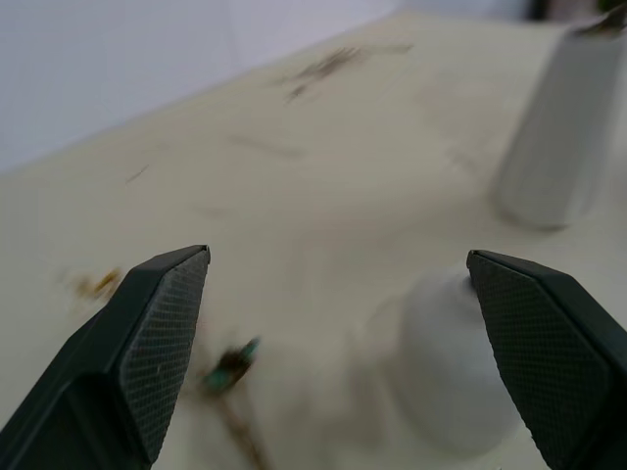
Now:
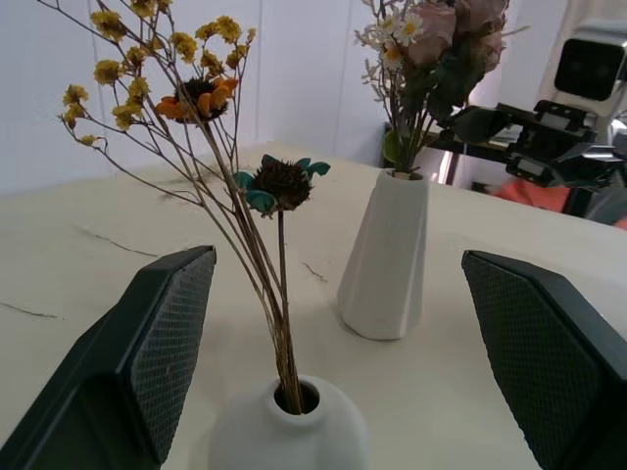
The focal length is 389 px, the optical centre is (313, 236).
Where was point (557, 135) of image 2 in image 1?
out of view
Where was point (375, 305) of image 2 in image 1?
[540, 192]
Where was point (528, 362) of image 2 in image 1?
on the gripper
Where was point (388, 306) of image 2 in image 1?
[555, 193]
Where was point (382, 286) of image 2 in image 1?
[550, 170]
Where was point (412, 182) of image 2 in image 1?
[606, 40]
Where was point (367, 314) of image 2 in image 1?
[529, 202]
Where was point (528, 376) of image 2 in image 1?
on the gripper
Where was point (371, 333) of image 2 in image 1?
[532, 221]
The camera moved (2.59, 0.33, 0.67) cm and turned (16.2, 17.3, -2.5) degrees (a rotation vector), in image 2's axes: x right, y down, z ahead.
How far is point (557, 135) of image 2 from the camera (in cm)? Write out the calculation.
In image 1: out of view, so can't triangulate
Depth ≈ 28.2 cm
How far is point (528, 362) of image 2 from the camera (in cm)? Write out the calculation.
In image 1: it moves with the camera, so can't triangulate
Depth ≈ 7.4 cm
